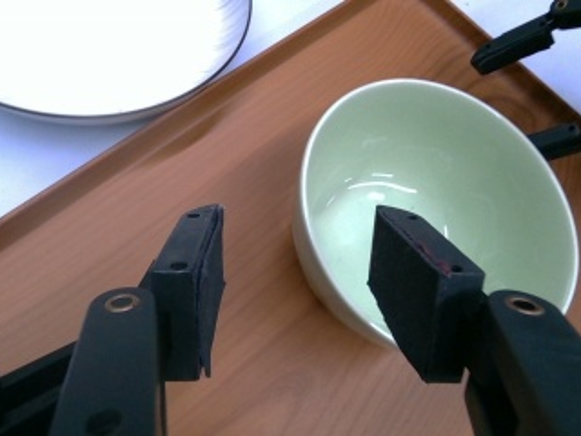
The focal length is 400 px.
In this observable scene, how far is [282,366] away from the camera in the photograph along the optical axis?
0.608 feet

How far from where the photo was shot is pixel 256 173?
21.8cm

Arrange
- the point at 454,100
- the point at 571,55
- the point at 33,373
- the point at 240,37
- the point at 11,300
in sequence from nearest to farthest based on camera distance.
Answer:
the point at 33,373
the point at 11,300
the point at 454,100
the point at 240,37
the point at 571,55

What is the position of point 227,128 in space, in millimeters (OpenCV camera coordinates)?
(-36, -51, 223)

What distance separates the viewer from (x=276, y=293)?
0.20 meters

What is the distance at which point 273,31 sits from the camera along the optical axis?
0.26m

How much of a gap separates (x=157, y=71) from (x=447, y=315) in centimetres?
20.3

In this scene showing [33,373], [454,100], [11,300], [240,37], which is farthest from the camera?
[240,37]

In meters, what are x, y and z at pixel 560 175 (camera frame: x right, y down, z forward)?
(0.183, -0.029, 0.283)

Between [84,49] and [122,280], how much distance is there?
0.13m

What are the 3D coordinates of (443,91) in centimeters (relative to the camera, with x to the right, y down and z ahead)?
(7.0, -5.8, 18.7)

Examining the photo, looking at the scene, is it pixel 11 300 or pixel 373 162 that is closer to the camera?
pixel 11 300

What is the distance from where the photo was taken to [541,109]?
0.30m

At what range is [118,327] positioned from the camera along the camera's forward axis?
0.06 meters

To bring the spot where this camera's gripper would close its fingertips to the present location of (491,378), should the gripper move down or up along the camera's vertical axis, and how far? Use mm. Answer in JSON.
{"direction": "down", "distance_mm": 20}

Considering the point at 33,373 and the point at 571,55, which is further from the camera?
the point at 571,55

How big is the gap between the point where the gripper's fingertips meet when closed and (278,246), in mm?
93

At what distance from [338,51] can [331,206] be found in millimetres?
117

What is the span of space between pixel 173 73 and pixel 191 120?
3.1cm

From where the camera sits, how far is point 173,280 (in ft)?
0.24

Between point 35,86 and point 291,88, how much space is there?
0.14 metres

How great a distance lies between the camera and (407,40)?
28.9cm

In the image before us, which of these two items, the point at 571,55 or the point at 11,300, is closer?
the point at 11,300

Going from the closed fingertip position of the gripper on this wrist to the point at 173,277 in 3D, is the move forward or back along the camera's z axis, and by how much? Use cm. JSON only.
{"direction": "back", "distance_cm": 4.2}

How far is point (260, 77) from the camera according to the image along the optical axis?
9.48 inches

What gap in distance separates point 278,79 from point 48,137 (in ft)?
0.45

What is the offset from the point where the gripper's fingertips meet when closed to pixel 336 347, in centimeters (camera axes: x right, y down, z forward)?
(2.2, 5.6, 8.2)
